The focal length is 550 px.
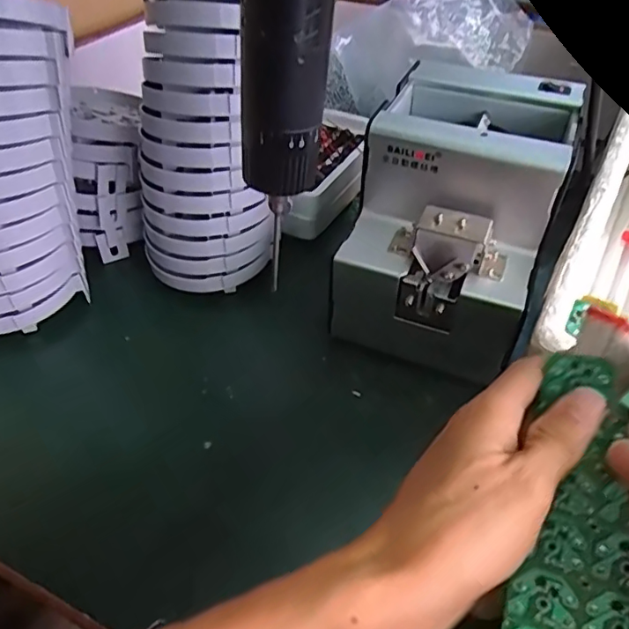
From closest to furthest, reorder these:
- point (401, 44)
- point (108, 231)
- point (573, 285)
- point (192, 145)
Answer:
point (573, 285) → point (192, 145) → point (108, 231) → point (401, 44)

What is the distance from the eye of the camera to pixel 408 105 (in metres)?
0.407

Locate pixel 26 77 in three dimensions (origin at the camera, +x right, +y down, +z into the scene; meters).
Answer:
(-0.164, -0.135, 0.312)

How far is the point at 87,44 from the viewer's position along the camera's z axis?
1.564 ft

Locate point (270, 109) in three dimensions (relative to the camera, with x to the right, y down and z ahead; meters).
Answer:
(-0.018, -0.082, 0.220)

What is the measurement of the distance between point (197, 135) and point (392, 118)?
5.06 inches

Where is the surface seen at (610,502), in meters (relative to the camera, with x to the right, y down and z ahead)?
(0.128, 0.081, 0.237)

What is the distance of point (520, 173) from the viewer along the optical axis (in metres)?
0.346

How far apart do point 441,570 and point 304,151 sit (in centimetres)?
17.0

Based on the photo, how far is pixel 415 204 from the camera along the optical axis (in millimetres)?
375

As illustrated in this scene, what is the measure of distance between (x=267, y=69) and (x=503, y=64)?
368 mm

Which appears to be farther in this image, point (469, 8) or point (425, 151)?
point (469, 8)

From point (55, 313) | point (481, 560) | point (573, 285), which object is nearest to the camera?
point (481, 560)

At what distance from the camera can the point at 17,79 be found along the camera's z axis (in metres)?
0.308

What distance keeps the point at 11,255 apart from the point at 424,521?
12.06 inches

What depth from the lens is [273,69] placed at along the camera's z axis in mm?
212

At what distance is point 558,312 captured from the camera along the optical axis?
1.058ft

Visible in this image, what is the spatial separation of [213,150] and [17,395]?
0.783ft

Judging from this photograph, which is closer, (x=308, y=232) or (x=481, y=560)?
(x=481, y=560)

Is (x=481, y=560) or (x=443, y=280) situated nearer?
(x=481, y=560)

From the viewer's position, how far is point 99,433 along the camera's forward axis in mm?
457

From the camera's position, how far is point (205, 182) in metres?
0.380

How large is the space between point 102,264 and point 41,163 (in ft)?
0.450
